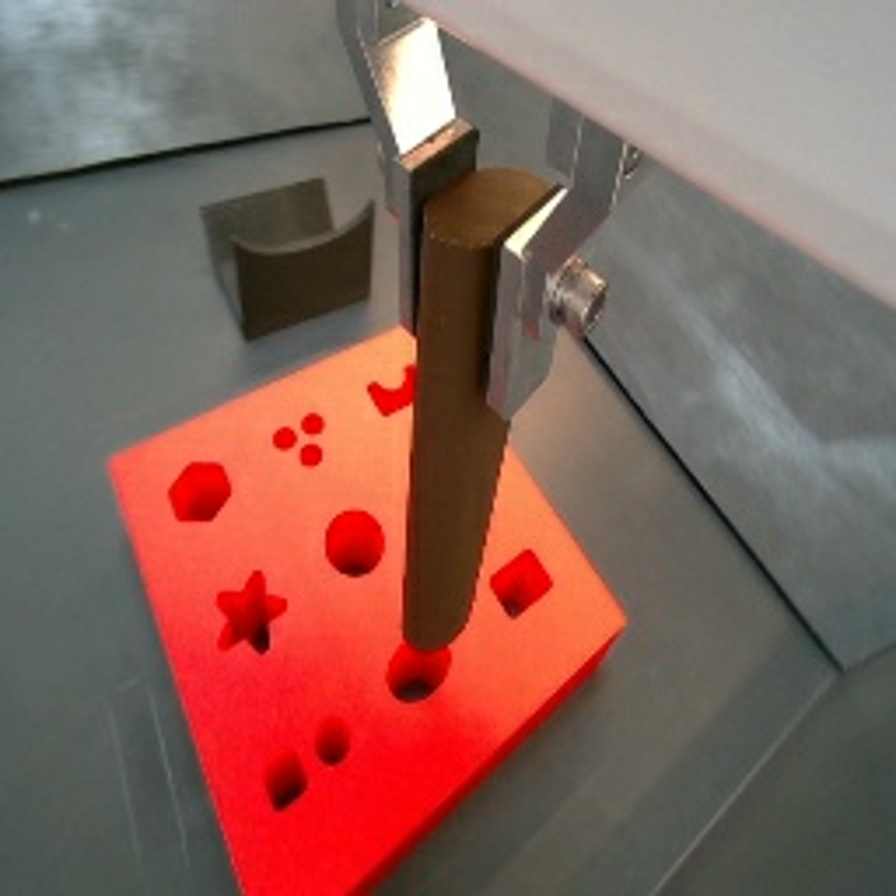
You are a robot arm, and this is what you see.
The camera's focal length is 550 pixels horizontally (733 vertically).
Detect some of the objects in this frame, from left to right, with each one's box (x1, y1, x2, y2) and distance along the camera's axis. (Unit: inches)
- red block with holes: [112, 329, 623, 896], 12.6 in
- brown curved block: [203, 178, 374, 340], 17.2 in
- brown curved block: [402, 172, 553, 651], 6.0 in

